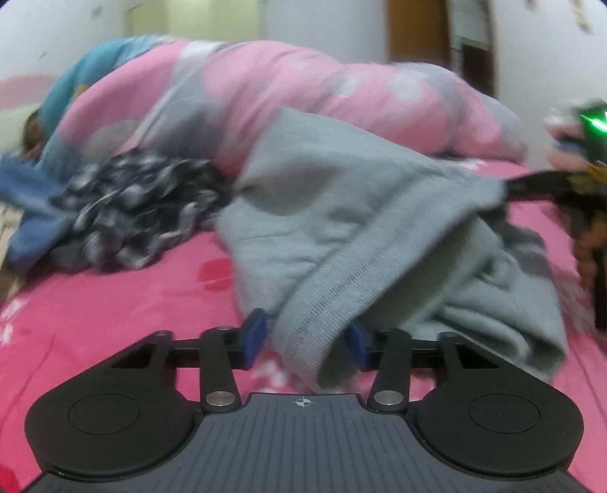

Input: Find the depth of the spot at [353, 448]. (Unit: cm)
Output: About 4.5 cm
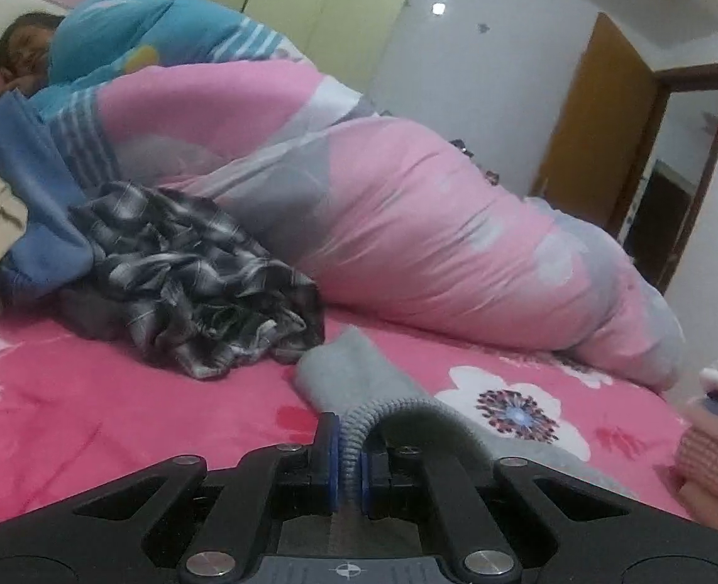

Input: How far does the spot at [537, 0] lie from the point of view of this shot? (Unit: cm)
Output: About 218.1 cm
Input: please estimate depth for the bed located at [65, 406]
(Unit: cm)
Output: About 29.0 cm
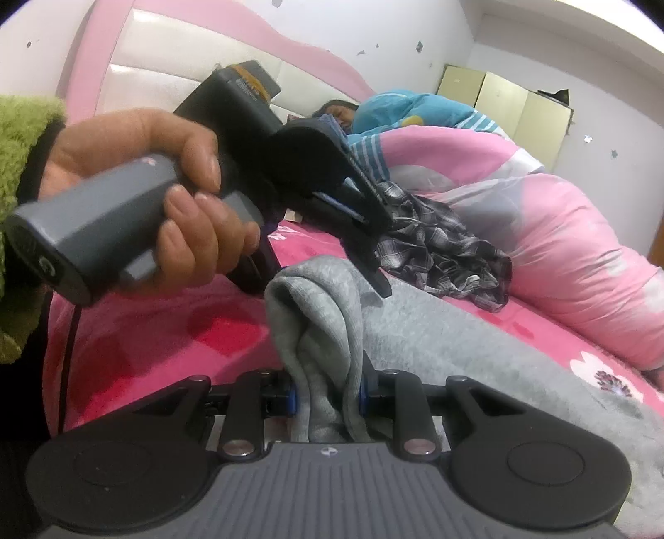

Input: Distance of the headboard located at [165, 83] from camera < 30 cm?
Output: No
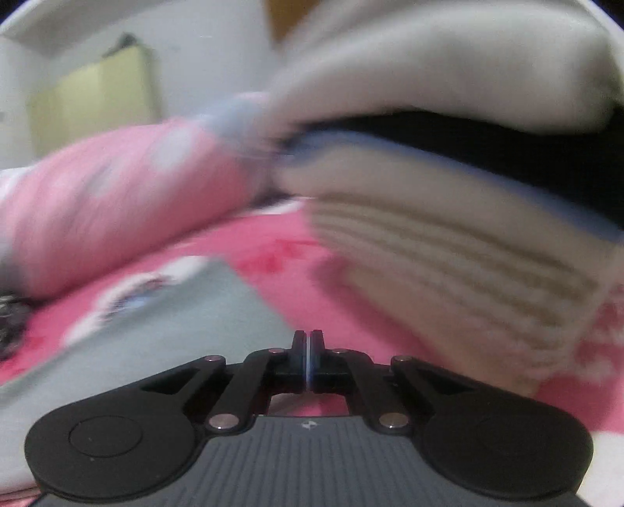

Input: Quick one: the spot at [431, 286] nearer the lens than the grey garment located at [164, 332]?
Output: Yes
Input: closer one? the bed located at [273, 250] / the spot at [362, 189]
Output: The spot at [362, 189]
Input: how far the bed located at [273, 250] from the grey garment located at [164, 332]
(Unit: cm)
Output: About 19.5 cm
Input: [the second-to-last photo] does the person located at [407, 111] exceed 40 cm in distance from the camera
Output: Yes
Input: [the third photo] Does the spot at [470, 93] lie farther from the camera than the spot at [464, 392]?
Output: Yes
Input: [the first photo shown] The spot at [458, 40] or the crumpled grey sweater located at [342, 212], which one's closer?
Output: The crumpled grey sweater located at [342, 212]
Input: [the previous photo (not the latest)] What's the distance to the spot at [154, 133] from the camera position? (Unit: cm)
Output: About 11.5 cm
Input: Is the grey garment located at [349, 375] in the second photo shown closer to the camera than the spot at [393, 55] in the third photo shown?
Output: Yes
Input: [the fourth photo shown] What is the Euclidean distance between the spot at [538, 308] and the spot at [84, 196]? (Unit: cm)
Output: About 63.3 cm
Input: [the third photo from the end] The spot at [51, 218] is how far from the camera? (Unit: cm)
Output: About 41.4 cm
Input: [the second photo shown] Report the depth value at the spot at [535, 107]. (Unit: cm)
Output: About 237.6 cm
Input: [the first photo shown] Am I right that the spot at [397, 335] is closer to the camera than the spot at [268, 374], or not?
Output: Yes
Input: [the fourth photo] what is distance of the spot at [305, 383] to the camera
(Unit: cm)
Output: About 9.4 cm
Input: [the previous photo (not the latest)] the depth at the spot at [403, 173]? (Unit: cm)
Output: About 66.6 cm
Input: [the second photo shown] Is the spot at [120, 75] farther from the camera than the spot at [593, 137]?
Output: No
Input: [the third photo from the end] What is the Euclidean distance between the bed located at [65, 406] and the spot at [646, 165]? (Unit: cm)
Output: About 297.1 cm
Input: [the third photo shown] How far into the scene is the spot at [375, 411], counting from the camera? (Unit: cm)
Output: About 9.3 cm
